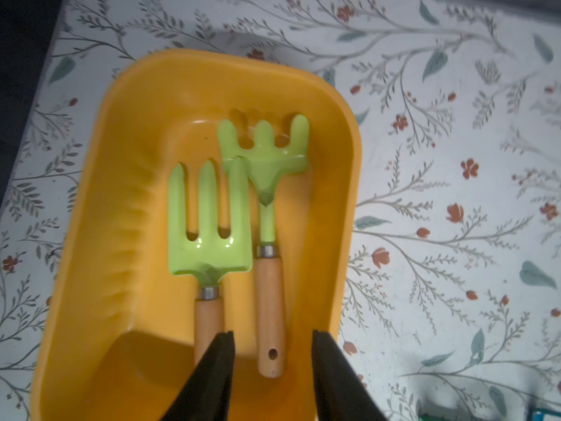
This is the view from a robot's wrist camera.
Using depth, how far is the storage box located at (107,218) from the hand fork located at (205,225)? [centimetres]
~6.9 centimetres

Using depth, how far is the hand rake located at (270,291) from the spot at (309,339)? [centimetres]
~4.2 centimetres

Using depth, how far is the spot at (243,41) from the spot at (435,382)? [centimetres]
~32.2 centimetres

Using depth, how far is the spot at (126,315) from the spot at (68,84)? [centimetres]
~20.3 centimetres

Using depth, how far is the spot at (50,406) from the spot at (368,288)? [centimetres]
~22.2 centimetres

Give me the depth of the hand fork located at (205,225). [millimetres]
I'd estimate 195 millimetres.

